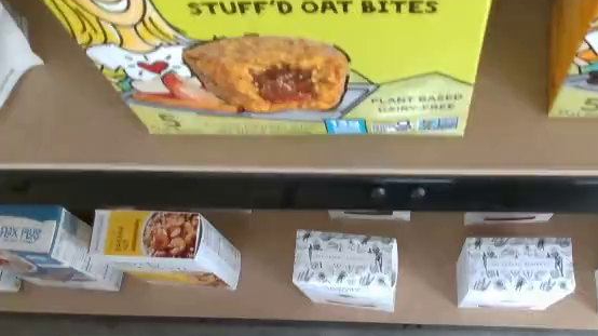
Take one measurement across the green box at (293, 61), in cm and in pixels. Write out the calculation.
Actual size ~ 15.2 cm
Endpoints: (93, 61), (477, 61)
Size in the image = 477 - 93 = 384 px
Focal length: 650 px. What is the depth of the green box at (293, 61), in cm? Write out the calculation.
Depth = focal length * actual size / size in the image = 650 * 15.2 / 384 = 25.7 cm
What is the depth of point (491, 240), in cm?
77.7
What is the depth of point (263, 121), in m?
0.303
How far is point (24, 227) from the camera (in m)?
0.812
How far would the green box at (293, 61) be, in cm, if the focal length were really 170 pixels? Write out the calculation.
Depth = focal length * actual size / size in the image = 170 * 15.2 / 384 = 6.7 cm
